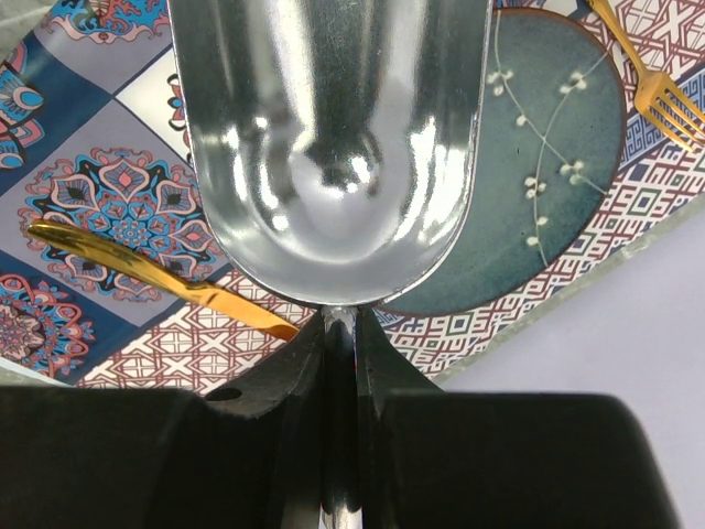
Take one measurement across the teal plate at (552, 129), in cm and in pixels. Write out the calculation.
True span ≈ 19.9 cm
Edges: (474, 306), (580, 26)
Span in pixels = sqrt((580 - 474)^2 + (306 - 26)^2) = 299 px
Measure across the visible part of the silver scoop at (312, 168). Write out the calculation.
True span ≈ 7.3 cm
Edges: (196, 168), (473, 168)
Span in pixels = 473 - 196 = 277 px
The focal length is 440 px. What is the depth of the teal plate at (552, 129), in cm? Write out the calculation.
Depth = focal length * true span / span in pixels = 440 * 19.9 / 299 = 29.3 cm
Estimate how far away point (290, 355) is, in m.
0.097
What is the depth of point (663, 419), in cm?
36.0
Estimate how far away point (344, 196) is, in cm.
11.0
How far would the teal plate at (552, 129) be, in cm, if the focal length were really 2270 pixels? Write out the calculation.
Depth = focal length * true span / span in pixels = 2270 * 19.9 / 299 = 151.1 cm
